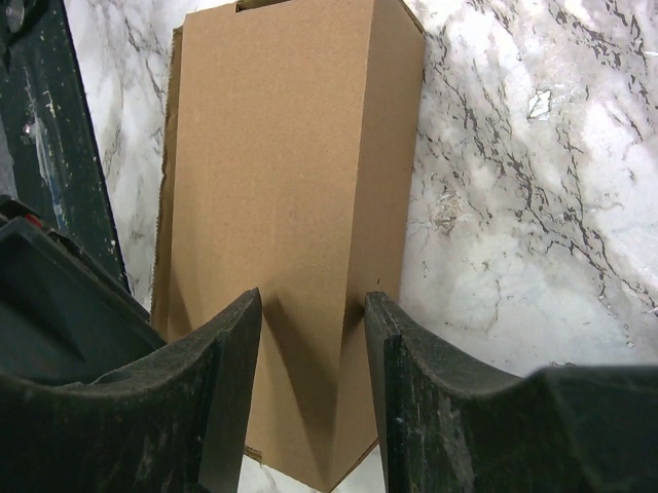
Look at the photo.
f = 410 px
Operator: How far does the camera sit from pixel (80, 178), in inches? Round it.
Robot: Roughly 13 in.
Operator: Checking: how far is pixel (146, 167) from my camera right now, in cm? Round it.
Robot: Roughly 28 cm.
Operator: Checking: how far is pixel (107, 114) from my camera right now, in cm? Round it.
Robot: Roughly 30 cm.
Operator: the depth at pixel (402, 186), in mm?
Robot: Roughly 169 mm.
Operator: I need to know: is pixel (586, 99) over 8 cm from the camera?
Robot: Yes.
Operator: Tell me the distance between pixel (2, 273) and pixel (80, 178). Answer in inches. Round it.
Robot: Roughly 8 in.
